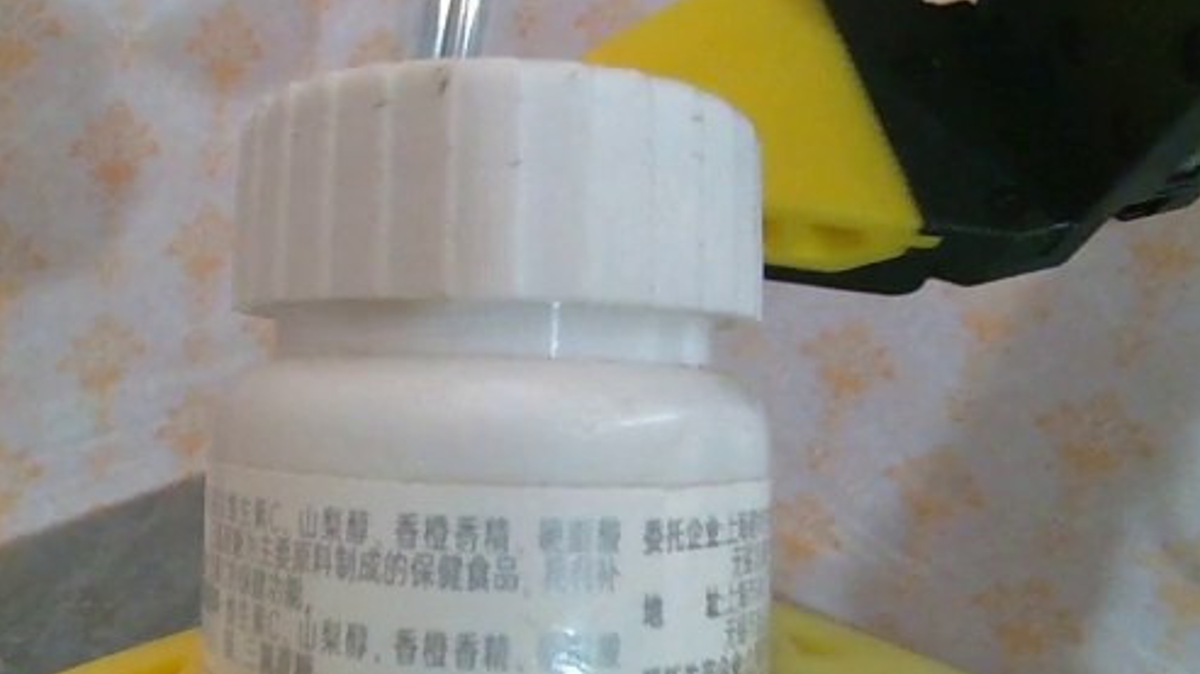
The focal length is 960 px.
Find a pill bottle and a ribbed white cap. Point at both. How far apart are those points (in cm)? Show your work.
Pill bottle: pixel (485, 548), depth: about 5.7 cm
Ribbed white cap: pixel (497, 183), depth: about 6.0 cm
Gap across the image: about 2.2 cm
Depth gap = 6.0 - 5.7 = 0.3 cm
Distance = sqrt(gap across the image^2 + depth gap^2) = sqrt(2.2^2 + 0.3^2) = 2.2 cm
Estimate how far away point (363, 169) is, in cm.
6.2
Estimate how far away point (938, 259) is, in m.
0.147
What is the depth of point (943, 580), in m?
0.609
